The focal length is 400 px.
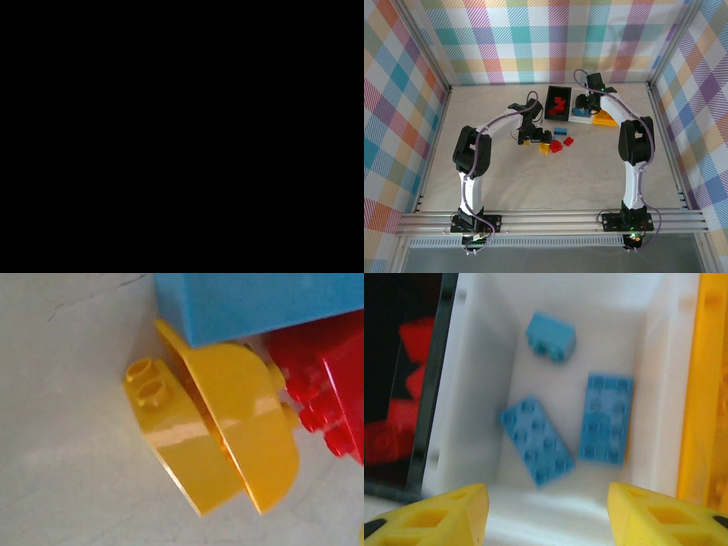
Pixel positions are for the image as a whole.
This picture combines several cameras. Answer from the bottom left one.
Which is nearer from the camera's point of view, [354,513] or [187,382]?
[187,382]

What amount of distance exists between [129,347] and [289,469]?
0.062m

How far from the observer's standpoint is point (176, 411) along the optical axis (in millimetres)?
103

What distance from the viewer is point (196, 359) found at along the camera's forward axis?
98 millimetres

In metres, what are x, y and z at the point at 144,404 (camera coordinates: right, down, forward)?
(-0.010, -0.001, 0.107)

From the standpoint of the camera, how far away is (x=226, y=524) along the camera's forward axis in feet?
0.572

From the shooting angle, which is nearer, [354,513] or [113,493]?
[113,493]

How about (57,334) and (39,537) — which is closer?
(57,334)

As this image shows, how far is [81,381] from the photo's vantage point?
124mm

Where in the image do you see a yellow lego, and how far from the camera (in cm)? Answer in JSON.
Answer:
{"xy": [222, 424], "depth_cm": 10.8}

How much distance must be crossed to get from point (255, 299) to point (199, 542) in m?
0.116

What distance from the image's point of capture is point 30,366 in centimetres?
11.7

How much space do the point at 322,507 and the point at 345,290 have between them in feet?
0.387

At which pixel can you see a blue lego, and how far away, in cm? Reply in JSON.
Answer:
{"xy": [292, 279], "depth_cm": 9.4}

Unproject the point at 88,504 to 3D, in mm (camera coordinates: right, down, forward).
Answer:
(-34, 35, 147)

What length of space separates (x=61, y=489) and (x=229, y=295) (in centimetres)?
9.1

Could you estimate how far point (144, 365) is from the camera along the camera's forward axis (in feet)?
0.403

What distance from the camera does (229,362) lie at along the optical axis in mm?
100

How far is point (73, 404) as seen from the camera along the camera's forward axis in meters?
0.127
